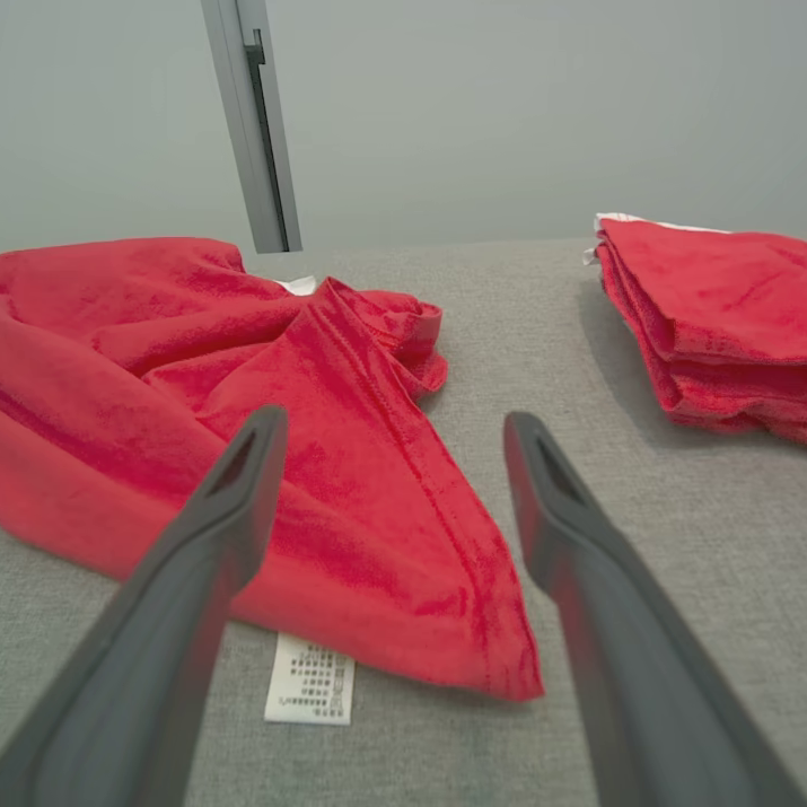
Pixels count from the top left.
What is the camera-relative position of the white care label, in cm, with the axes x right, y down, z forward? [-2.7, 8.8, 16.3]
